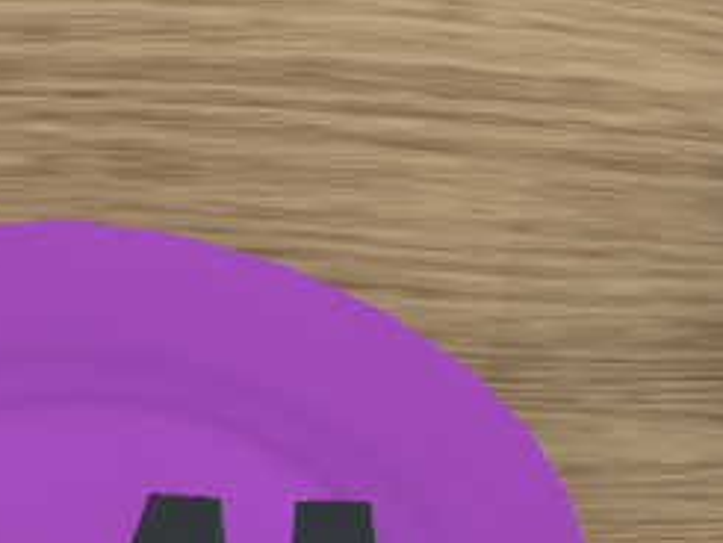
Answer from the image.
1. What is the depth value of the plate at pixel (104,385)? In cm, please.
Estimated at 16.1 cm.
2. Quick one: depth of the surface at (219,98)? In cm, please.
Close to 14.2 cm.
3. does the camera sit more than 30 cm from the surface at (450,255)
No
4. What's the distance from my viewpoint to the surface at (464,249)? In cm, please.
15.6 cm.
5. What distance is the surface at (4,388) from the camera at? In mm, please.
Roughly 161 mm from the viewpoint.
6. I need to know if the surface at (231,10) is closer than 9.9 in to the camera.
Yes
